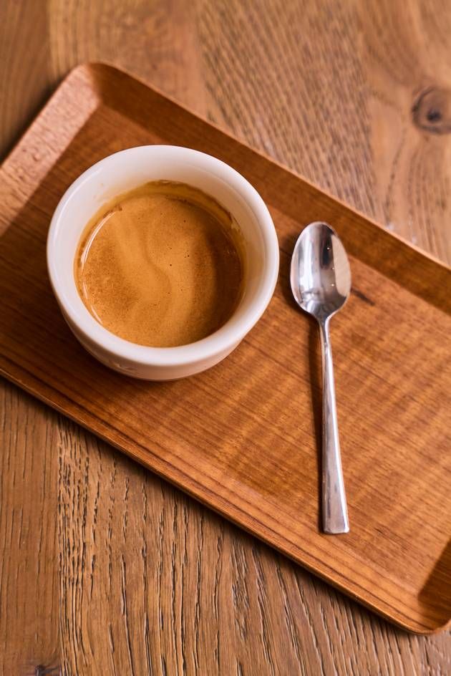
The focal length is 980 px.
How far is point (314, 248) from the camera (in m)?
0.36
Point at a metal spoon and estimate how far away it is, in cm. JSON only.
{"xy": [324, 302], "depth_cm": 35.2}
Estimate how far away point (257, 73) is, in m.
0.40
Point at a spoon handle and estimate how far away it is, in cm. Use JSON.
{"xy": [332, 447], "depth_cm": 33.5}
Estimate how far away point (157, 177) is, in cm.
33.7
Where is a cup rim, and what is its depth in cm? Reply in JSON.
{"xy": [214, 338], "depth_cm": 31.0}
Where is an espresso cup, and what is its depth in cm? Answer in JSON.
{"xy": [127, 180], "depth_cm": 33.4}
